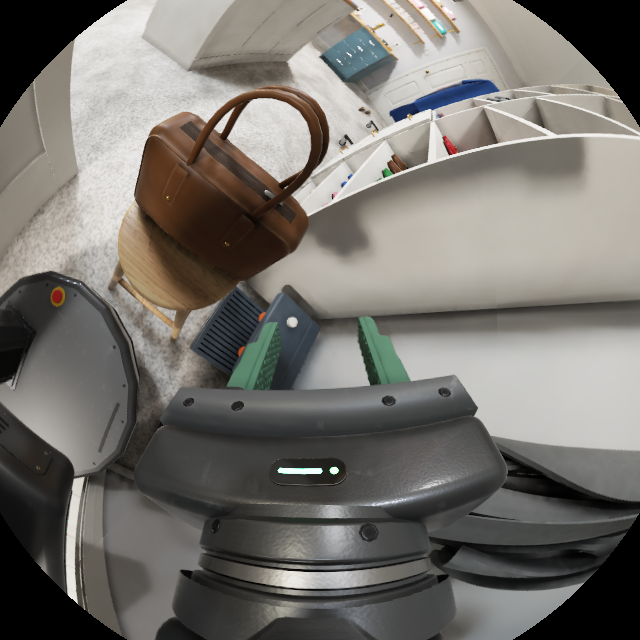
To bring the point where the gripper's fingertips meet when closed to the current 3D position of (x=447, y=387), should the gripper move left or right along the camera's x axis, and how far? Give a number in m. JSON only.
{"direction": "right", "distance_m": 0.046}

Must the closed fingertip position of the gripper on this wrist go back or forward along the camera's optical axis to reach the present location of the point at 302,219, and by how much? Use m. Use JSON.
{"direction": "forward", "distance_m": 0.136}

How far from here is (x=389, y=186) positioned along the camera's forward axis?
358 mm

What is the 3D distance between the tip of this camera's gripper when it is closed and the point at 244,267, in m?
0.251

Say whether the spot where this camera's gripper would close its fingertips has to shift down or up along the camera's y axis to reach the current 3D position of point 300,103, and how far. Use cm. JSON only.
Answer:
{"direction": "up", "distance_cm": 19.4}

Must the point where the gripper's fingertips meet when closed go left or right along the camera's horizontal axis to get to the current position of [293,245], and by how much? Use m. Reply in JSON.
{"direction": "left", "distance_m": 0.036}

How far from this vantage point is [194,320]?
0.767 metres

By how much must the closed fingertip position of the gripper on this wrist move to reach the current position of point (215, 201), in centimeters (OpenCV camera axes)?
(-12.9, -15.6, 6.9)

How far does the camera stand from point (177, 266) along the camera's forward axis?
35.5 centimetres

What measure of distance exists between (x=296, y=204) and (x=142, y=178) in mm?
247

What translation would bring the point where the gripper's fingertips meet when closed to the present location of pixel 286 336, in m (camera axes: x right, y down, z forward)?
(-0.106, 0.044, 0.545)

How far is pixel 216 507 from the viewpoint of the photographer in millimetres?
37

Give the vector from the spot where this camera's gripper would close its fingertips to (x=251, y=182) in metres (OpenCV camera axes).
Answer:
(-0.087, -0.185, 0.079)

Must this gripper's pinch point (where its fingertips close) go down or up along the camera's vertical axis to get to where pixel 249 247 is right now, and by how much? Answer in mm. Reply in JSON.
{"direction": "up", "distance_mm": 113}

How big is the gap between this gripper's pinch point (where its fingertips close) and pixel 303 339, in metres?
0.601

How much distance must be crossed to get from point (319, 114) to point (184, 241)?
28.7cm

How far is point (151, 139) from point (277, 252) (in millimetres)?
244

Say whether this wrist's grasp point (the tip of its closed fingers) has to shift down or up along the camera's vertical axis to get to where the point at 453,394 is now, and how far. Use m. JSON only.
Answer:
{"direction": "down", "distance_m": 0.017}

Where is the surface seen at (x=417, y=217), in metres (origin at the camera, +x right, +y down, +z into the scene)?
(0.194, -0.204, 0.387)

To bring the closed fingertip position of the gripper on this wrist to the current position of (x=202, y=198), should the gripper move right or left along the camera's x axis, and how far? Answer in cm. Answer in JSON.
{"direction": "left", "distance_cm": 14.7}
